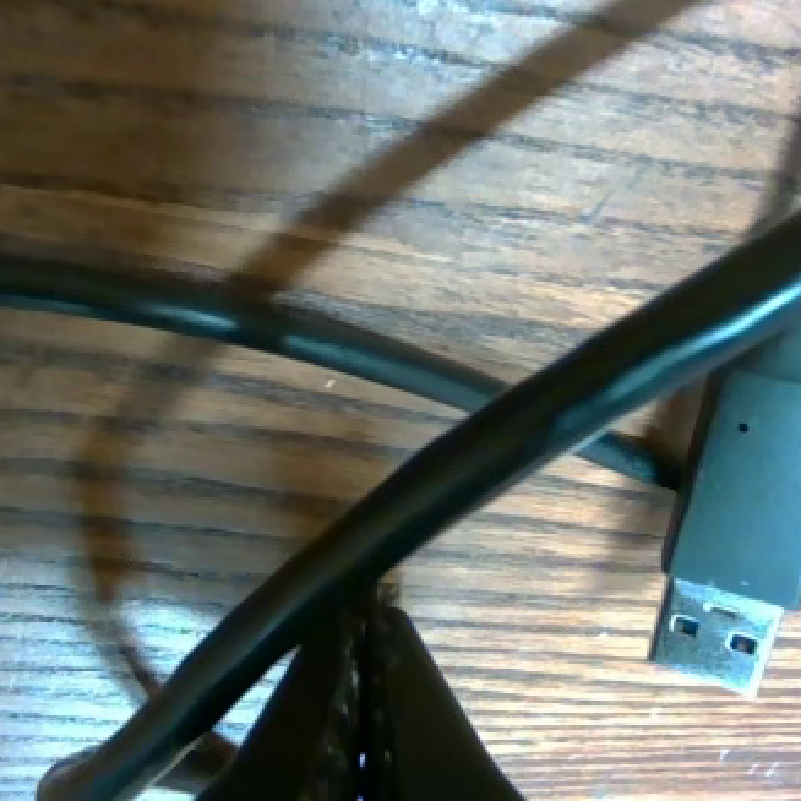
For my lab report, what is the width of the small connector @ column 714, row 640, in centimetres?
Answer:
1.2 cm.
